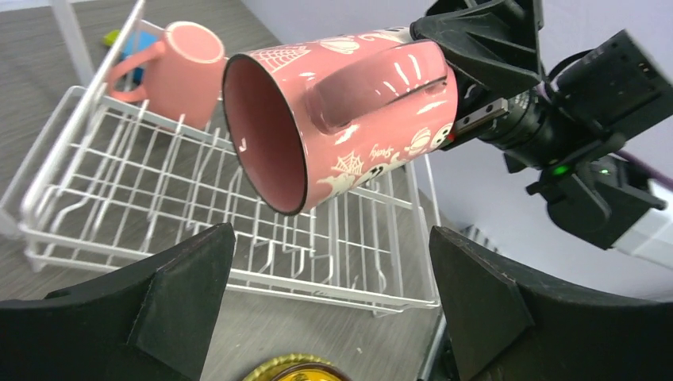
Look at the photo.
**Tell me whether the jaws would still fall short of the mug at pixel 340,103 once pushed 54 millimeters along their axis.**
No.

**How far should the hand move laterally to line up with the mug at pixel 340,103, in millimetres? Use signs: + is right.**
+5

